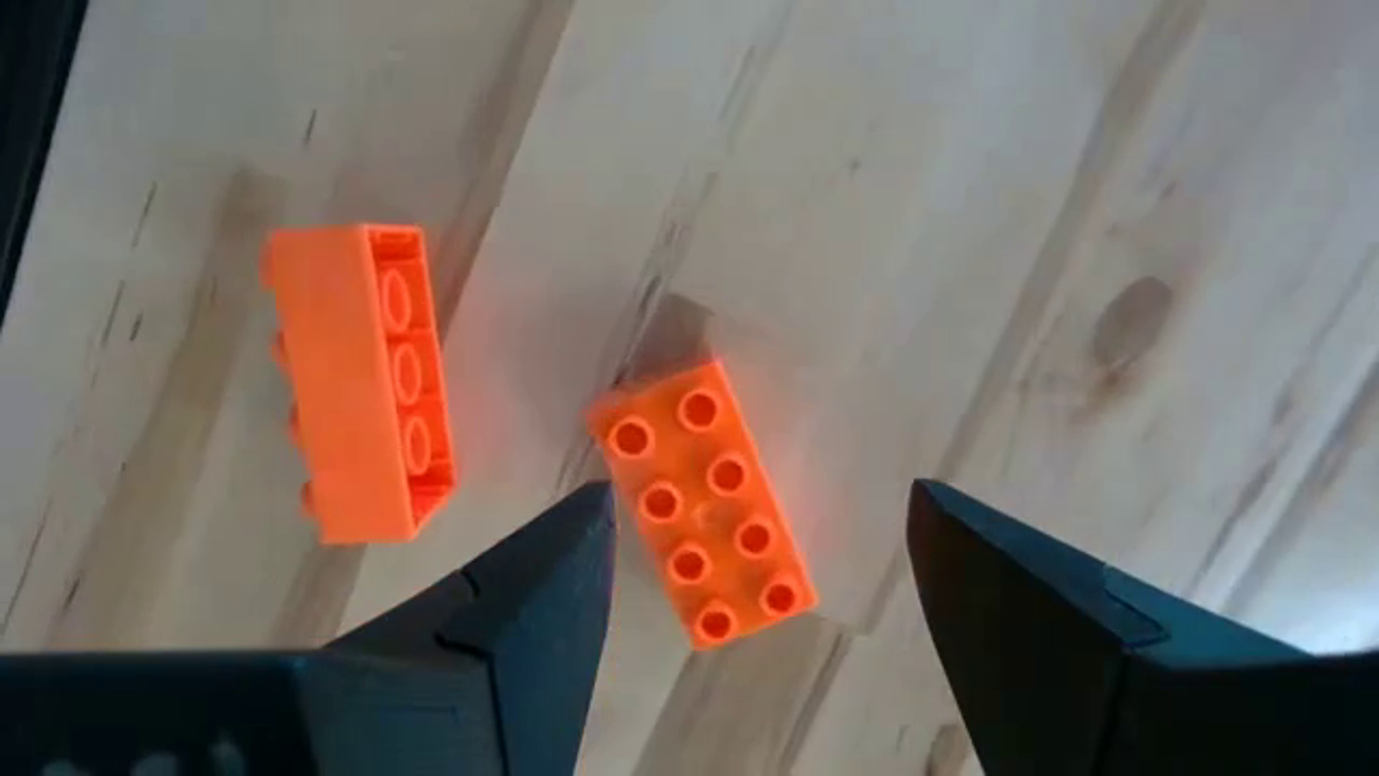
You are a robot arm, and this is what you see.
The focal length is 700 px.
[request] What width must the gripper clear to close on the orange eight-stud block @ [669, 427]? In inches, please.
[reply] Somewhere near 1.2 inches.
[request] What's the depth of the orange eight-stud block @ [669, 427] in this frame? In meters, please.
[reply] Estimated at 0.152 meters.
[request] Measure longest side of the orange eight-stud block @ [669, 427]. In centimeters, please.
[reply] 6.3 centimeters or so.
